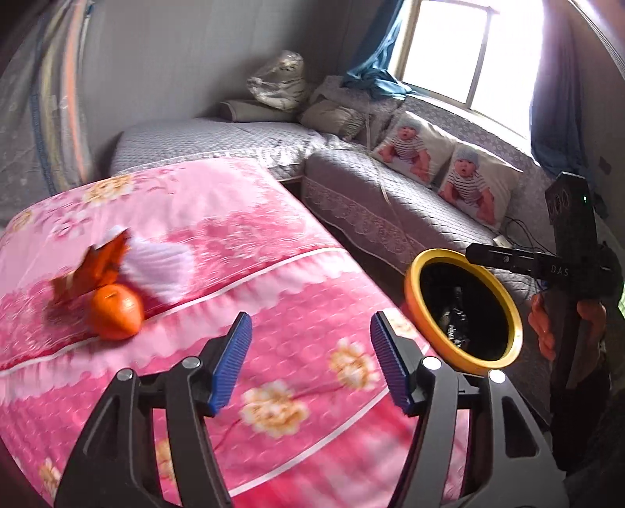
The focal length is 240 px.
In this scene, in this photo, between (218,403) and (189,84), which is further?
(189,84)

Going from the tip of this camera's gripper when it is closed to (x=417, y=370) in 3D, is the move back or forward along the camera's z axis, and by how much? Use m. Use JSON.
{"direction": "back", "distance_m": 0.059}

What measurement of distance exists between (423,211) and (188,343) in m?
0.858

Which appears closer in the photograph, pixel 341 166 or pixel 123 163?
pixel 123 163

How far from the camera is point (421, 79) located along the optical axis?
150.6 cm

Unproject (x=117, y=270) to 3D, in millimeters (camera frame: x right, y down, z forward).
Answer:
(-202, 18, 188)

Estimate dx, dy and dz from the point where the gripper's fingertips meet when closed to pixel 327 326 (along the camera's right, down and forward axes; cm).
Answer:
(1.5, 3.7, 9.9)

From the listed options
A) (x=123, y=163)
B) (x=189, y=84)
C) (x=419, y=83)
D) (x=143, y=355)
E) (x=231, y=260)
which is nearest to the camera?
(x=143, y=355)

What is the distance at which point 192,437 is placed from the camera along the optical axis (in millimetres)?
42

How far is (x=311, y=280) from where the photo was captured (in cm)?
27.4

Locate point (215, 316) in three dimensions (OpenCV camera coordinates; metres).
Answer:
(-0.097, 0.063, 0.221)

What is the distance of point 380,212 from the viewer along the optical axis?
0.919 m

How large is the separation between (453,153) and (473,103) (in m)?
0.818

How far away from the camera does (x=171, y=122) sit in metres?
1.276

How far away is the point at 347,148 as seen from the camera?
1313 mm

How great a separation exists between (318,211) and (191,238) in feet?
3.078

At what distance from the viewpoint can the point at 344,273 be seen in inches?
11.69

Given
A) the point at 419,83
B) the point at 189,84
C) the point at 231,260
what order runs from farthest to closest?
the point at 419,83, the point at 189,84, the point at 231,260

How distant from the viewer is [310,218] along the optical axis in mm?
402

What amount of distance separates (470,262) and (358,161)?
1.038 metres

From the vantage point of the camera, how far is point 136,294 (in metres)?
0.201

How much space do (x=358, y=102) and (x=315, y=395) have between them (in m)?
1.807

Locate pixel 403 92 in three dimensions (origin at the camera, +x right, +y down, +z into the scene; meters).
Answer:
(0.680, -1.214, 1.408)

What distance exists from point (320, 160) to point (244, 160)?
63.7cm

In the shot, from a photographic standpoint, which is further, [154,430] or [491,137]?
[491,137]

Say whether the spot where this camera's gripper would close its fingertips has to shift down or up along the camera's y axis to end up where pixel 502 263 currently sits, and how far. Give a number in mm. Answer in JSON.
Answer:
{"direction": "up", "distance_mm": 26}

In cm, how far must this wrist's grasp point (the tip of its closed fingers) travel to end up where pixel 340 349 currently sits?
10.1
